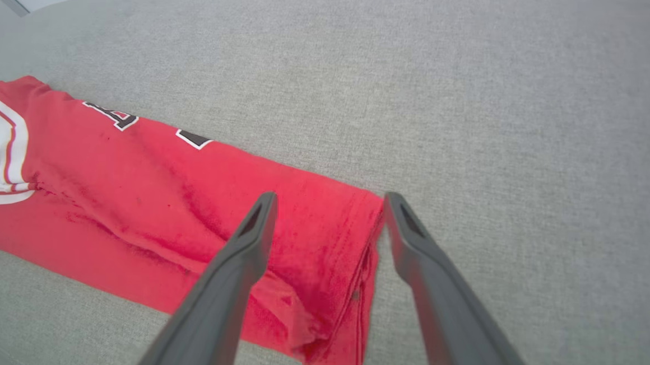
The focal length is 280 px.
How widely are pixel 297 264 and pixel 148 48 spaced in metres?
0.323

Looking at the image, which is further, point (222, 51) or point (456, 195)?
point (222, 51)

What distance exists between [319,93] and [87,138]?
0.663ft

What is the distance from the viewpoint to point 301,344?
147mm

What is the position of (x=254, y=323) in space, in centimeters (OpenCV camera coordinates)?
(-4.3, 8.7, 16.7)

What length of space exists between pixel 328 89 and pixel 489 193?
0.150 m

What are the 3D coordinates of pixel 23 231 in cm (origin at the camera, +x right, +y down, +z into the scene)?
(-25.3, 4.1, 21.9)

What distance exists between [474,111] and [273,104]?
163mm

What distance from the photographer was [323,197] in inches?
7.00

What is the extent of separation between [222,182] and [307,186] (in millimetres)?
64

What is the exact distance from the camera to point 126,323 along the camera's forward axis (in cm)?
18.7

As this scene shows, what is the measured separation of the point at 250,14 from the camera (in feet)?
1.055

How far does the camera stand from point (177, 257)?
0.180 meters

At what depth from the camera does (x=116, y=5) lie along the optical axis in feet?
1.365

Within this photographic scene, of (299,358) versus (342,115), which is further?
(342,115)

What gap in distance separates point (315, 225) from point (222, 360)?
0.112 m

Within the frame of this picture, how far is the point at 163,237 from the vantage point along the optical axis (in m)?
0.187

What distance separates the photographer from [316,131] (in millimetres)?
219

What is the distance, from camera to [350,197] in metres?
0.175

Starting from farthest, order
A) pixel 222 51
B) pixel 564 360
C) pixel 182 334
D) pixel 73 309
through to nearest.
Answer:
pixel 222 51, pixel 73 309, pixel 564 360, pixel 182 334

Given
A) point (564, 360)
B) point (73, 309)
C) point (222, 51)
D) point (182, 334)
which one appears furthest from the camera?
point (222, 51)

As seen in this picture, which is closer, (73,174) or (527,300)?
(527,300)

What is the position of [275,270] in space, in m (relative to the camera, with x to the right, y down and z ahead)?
(-0.030, 0.053, 0.165)
